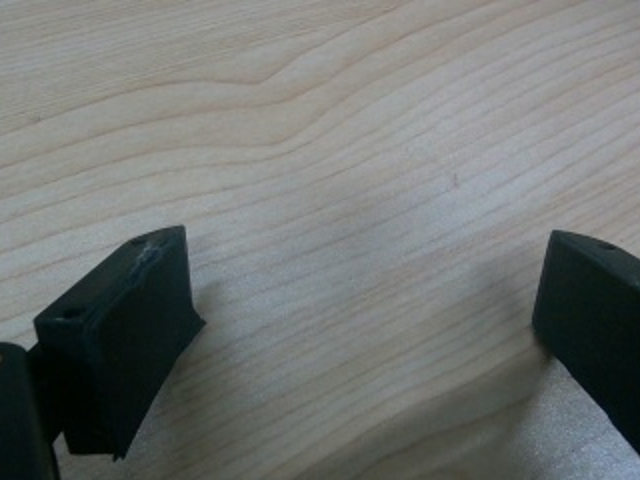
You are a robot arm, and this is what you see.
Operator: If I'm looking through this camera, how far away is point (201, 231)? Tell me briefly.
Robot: 11.2 cm or so.
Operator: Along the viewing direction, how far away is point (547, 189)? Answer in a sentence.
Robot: It's about 11.7 cm away.
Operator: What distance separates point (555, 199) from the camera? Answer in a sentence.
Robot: The camera is 11.6 cm from point (555, 199).
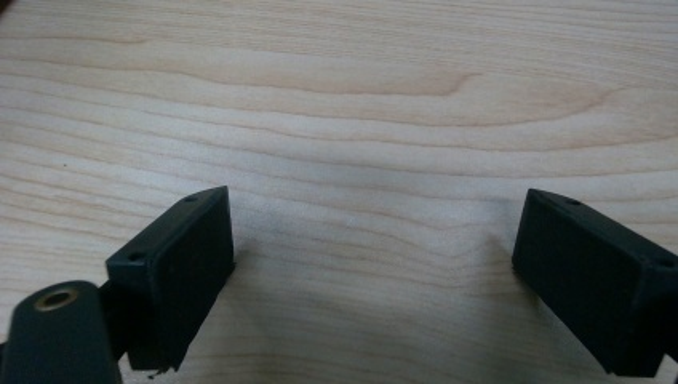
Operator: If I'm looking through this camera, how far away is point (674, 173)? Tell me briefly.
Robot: 11.3 cm or so.
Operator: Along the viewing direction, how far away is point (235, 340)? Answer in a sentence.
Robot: It's about 9.1 cm away.
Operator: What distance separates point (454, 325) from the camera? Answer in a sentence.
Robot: The camera is 9.2 cm from point (454, 325).
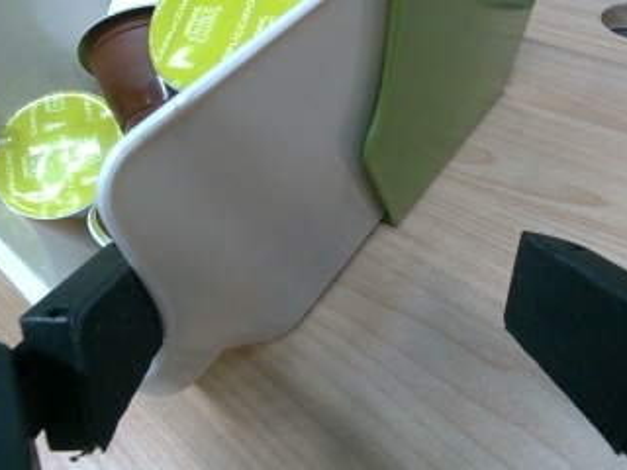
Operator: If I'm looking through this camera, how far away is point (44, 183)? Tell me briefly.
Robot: 15.3 cm or so.
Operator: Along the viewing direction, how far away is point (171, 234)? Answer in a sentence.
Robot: It's about 7.6 cm away.
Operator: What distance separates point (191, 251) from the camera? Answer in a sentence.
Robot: The camera is 8.2 cm from point (191, 251).
